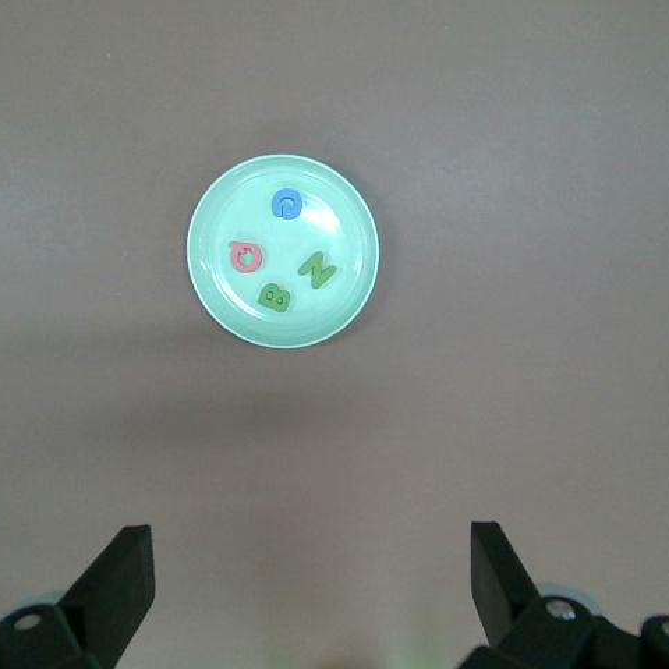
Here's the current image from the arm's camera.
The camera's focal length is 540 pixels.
Question: Across and up/down, how far is the mint plate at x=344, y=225 from where the TCP is pointing, in metres?
Answer: 0.012 meters to the right, 0.129 meters up

Question: Advance the TCP 1 meter along its approach direction: would it remain short of the mint plate?
Answer: No

